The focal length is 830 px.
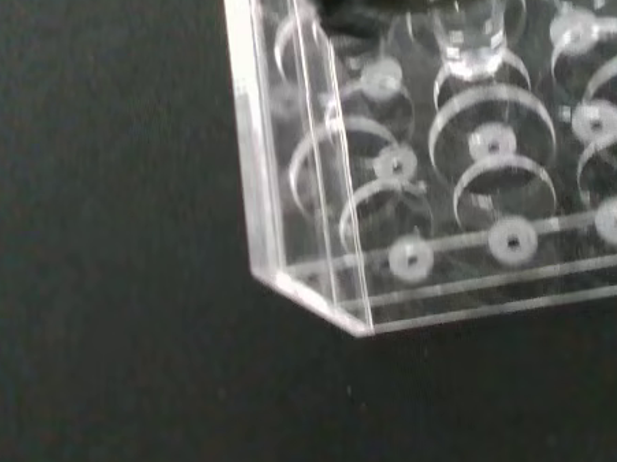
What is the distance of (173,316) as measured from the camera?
215mm

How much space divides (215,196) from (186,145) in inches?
0.68

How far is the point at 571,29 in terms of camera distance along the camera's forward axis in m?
0.20

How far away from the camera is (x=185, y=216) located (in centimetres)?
22.1

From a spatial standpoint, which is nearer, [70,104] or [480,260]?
[480,260]

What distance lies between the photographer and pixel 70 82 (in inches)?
9.49

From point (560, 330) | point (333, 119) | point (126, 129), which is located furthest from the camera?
point (126, 129)

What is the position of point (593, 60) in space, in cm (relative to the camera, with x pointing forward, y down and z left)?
(19.9, -4.1, -6.7)

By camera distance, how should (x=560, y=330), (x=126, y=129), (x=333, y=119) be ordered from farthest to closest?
(x=126, y=129) → (x=333, y=119) → (x=560, y=330)

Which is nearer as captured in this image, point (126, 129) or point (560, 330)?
point (560, 330)

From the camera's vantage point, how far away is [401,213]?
0.20 m

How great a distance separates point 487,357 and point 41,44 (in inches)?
6.16

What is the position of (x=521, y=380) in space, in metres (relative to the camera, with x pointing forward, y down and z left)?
(0.188, 0.033, -0.048)

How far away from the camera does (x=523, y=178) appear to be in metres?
0.20

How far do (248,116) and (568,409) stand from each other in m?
0.10

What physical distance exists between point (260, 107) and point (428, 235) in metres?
0.07

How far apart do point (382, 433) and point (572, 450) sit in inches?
1.63

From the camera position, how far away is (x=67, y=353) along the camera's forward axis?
22.1 centimetres

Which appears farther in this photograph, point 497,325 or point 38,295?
point 38,295

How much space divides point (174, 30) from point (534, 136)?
4.11 inches

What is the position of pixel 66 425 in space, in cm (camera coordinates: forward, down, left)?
(21.6, 5.0, 6.2)

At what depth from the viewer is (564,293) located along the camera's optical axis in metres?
0.19

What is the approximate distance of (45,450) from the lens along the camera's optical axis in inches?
8.51
